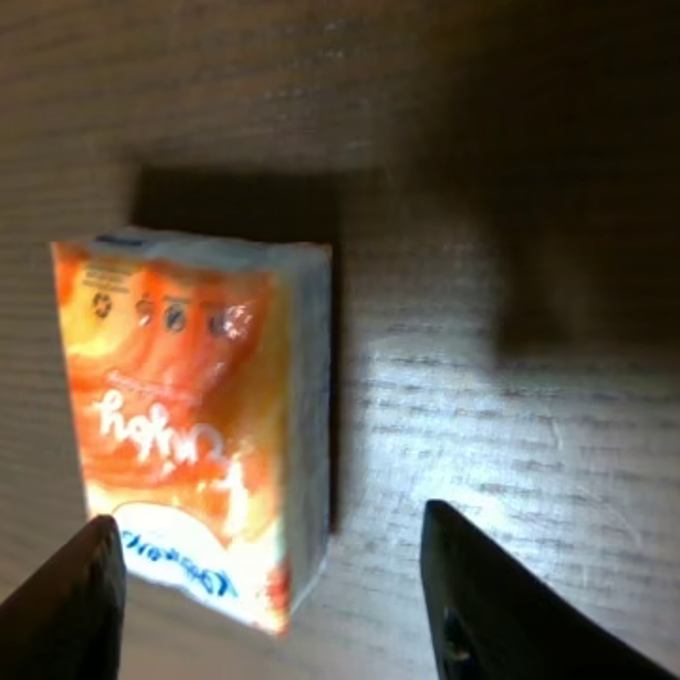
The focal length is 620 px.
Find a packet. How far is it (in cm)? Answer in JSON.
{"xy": [193, 312], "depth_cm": 10.1}
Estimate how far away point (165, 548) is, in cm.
12.3
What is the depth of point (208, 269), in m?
0.10
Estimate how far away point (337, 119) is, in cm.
11.1
